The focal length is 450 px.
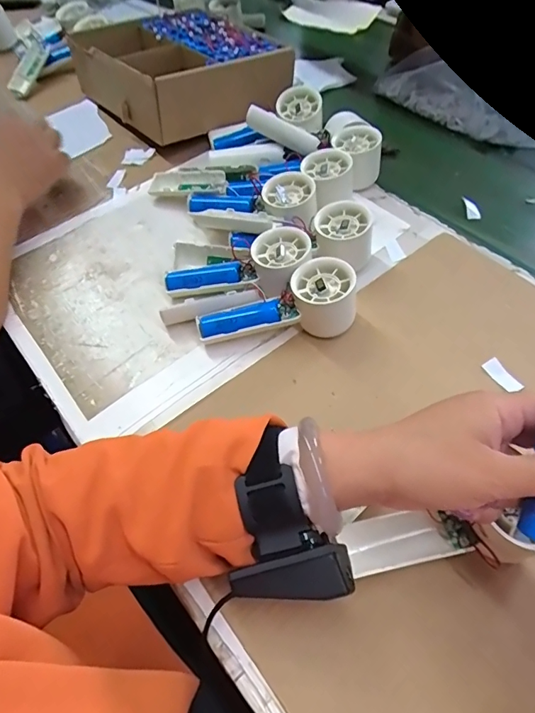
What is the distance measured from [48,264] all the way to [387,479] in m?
0.44

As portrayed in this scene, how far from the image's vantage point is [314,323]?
420mm

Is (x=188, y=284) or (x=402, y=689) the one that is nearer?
(x=402, y=689)

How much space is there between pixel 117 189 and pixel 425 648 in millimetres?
567

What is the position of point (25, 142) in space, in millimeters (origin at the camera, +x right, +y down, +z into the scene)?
(-254, -226, 469)

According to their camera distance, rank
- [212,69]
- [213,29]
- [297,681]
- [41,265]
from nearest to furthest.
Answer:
[297,681], [41,265], [212,69], [213,29]

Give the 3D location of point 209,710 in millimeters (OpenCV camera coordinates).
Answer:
(-45, 271, 349)

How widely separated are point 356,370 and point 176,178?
1.103 feet

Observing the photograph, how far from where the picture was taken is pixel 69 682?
206mm

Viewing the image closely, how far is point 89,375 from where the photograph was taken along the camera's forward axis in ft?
1.37

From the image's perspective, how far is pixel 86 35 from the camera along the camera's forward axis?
643mm

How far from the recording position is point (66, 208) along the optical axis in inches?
23.08

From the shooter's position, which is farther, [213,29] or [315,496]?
[213,29]

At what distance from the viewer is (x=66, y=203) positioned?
58.2 centimetres

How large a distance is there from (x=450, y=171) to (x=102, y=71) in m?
0.50

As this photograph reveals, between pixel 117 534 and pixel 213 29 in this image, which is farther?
pixel 213 29

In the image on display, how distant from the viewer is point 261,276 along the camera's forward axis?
443 mm

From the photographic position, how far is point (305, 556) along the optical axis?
26.3 centimetres

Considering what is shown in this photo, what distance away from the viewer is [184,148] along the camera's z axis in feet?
2.04

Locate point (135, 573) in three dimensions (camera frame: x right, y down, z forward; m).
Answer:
(-0.083, 0.137, 0.286)

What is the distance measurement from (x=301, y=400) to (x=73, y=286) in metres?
0.28

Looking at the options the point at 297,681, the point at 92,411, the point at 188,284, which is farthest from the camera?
the point at 188,284

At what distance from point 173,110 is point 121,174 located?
0.348ft
